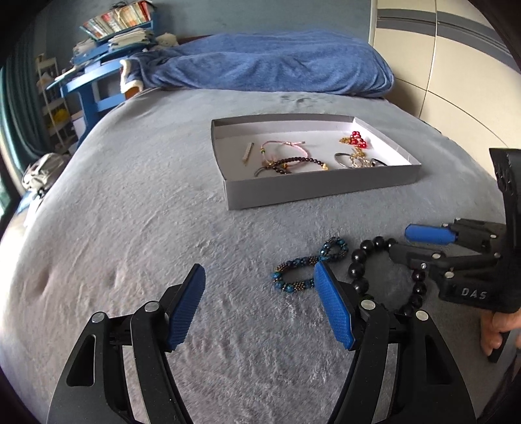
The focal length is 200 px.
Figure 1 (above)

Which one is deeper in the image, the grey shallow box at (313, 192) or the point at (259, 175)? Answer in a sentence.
The point at (259, 175) is the farther one.
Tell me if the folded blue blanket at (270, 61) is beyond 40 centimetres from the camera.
yes
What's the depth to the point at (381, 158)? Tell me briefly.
29.6 centimetres.
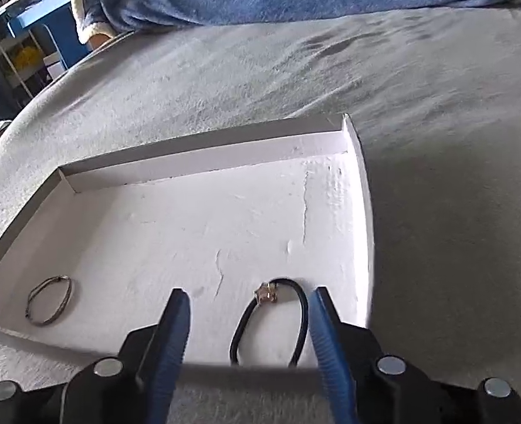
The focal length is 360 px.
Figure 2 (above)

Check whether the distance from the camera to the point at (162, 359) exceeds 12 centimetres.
no
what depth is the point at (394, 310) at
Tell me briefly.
Approximately 17.4 centimetres.
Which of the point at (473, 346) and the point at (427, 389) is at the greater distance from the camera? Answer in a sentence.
The point at (473, 346) is more distant.
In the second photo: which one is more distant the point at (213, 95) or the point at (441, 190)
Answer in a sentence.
The point at (213, 95) lies farther out.
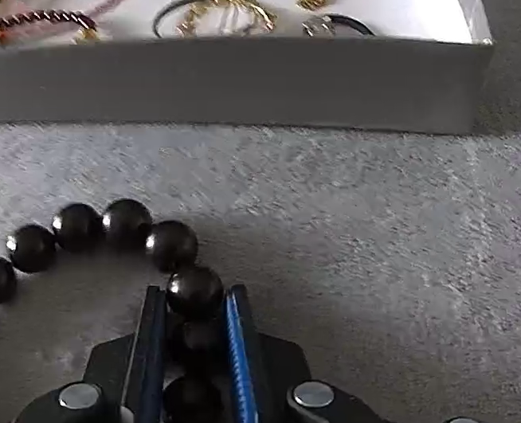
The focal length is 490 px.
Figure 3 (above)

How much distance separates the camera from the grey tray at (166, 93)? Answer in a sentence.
I'd say 15.4 centimetres.
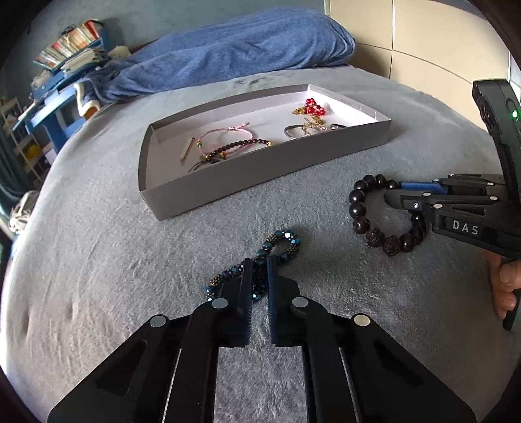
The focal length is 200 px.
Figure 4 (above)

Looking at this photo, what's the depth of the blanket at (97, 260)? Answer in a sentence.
That's 13.7 centimetres.
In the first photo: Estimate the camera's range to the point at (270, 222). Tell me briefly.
Around 18.8 centimetres.
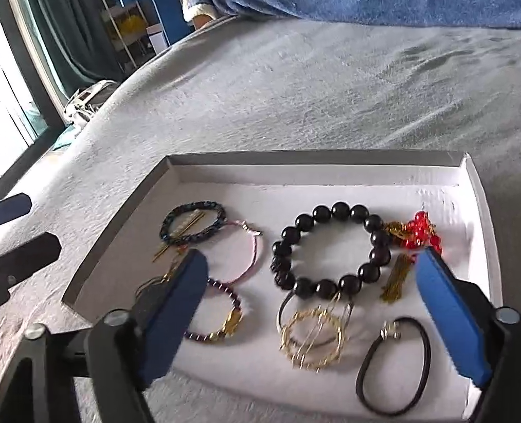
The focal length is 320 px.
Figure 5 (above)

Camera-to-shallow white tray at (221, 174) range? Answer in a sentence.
The depth is 31.0 centimetres.
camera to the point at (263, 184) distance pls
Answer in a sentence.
The depth is 29.7 centimetres.
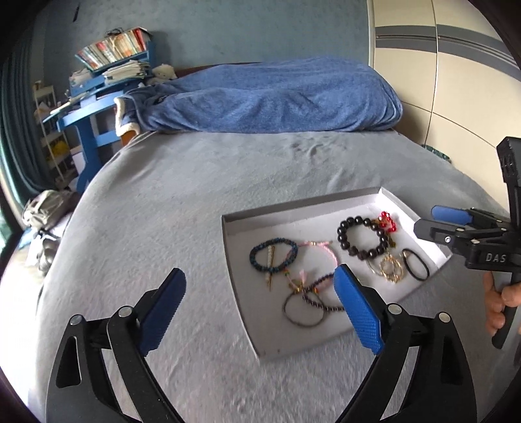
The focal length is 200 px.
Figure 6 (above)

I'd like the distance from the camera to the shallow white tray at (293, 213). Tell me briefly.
About 29.6 centimetres from the camera.
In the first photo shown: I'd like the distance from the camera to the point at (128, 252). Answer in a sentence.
I'd say 15.6 centimetres.
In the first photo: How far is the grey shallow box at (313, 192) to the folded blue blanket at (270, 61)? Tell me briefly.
Estimated: 84.6 centimetres.
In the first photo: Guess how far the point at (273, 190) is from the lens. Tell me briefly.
Estimated at 18.8 centimetres.
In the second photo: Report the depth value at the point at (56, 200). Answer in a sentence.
That's 32.6 centimetres.
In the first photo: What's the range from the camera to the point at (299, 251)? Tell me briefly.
Looks like 16.6 centimetres.
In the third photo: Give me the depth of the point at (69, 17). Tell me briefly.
Somewhere near 20.8 centimetres.
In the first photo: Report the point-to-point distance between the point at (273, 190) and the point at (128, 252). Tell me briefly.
Straight line: 15.1 centimetres.
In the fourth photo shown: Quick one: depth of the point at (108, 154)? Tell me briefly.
29.2 centimetres, roughly.
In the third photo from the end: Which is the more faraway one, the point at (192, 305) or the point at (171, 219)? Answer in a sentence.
The point at (171, 219) is farther.
